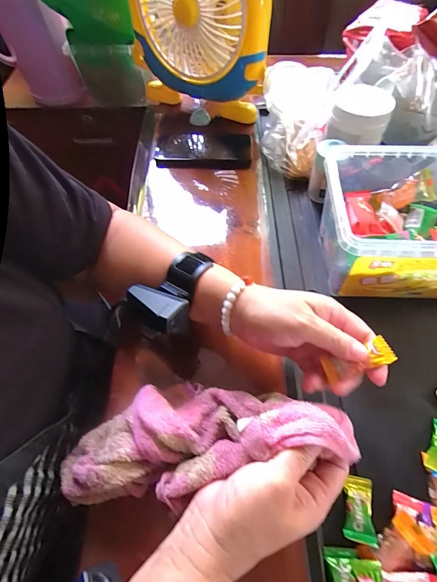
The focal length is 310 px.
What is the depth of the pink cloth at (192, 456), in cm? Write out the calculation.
Edges: (66, 456), (359, 456)
Actual size ≈ 24.7 cm
Size in the image = 359 - 66 = 293 px
Distance from the camera = focal length · actual size / size in the image = 310 · 24.7 / 293 = 26.1 cm
